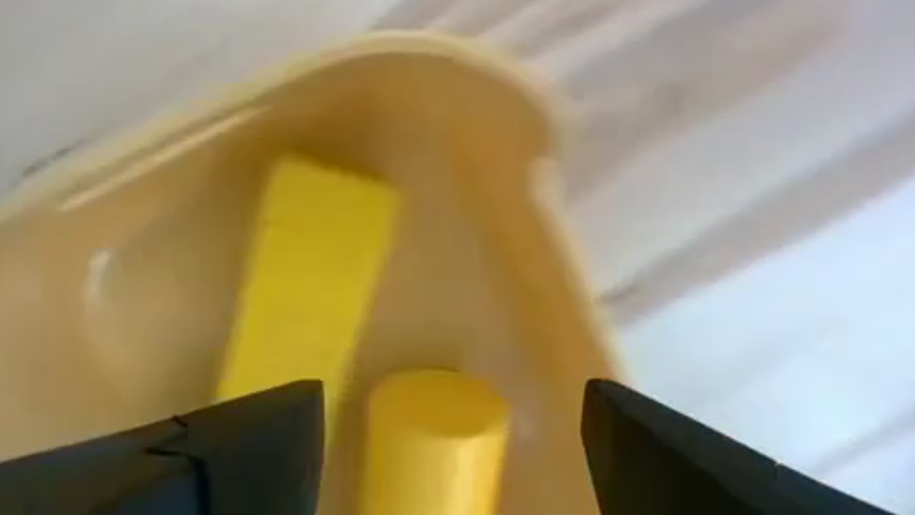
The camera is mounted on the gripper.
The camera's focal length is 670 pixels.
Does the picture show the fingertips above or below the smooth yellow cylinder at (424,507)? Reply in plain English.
The fingertips appear above the smooth yellow cylinder at (424,507) in the picture.
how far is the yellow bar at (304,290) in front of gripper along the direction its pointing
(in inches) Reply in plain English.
The along-axis distance from the fingertips to the yellow bar at (304,290) works out to 1.3 inches.
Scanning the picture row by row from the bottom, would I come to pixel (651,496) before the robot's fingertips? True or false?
True.
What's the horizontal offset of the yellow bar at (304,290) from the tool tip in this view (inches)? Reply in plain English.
The side offset from the fingertips to the yellow bar at (304,290) works out to 1.1 inches to the left.
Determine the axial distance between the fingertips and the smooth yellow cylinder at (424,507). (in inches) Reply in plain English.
Along where the gripper points, the separation between its tips and the smooth yellow cylinder at (424,507) is 0.8 inches.
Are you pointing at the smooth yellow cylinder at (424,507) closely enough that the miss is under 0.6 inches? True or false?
false
